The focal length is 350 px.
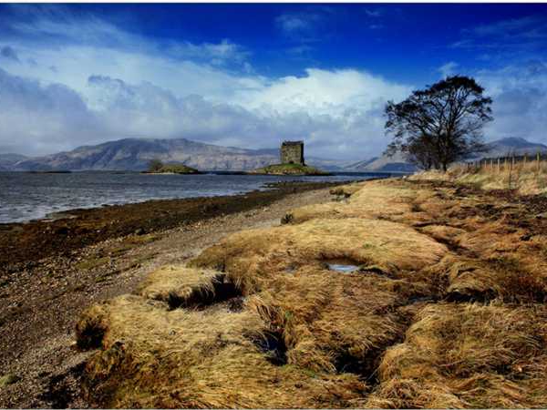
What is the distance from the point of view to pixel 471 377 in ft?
11.3

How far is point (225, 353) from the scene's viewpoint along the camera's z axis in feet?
13.1

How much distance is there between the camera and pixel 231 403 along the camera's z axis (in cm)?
330

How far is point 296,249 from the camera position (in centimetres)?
856

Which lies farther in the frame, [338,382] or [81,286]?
[81,286]

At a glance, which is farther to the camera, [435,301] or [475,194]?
[475,194]

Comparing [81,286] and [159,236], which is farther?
[159,236]

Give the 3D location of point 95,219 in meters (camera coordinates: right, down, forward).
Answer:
(-10.64, 0.85, 20.66)

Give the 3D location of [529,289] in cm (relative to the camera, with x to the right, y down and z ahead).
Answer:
(419, 139, 580)

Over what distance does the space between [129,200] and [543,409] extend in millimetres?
33799

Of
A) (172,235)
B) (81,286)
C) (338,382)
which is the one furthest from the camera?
(172,235)

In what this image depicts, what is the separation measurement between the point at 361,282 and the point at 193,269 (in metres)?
3.41

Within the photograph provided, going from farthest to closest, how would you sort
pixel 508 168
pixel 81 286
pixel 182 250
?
pixel 508 168 > pixel 182 250 > pixel 81 286

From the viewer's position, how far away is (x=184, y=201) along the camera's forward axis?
29.5 metres

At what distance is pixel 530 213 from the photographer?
1229 cm

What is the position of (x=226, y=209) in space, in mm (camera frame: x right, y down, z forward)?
(-3286, 293, 24293)

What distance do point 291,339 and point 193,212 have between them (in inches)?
726

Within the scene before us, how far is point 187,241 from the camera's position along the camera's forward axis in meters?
12.5

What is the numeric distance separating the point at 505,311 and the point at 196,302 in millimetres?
4686

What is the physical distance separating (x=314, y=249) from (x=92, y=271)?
6.24m

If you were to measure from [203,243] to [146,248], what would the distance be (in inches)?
88.5

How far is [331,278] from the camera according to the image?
6252 millimetres

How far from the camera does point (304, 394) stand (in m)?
3.40
